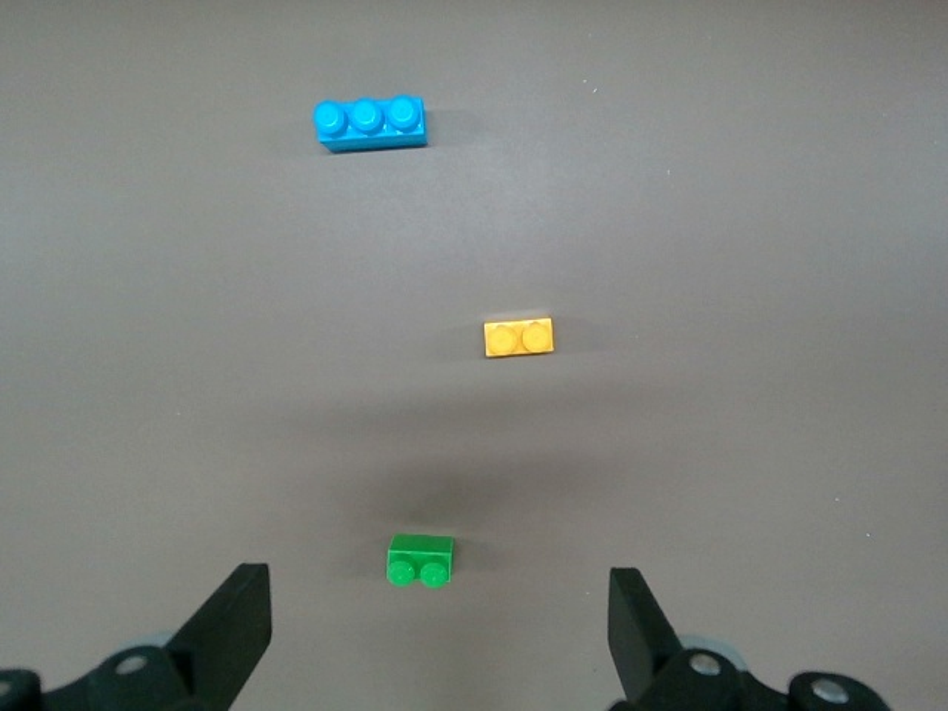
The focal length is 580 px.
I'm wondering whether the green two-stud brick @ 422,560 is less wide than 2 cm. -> no
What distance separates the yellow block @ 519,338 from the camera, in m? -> about 0.53 m
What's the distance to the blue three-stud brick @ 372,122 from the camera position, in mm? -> about 486 mm
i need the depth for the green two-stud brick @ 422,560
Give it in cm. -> about 56 cm
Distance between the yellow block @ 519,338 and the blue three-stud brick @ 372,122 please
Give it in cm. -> about 23 cm
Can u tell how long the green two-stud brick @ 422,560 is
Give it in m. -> about 0.06 m
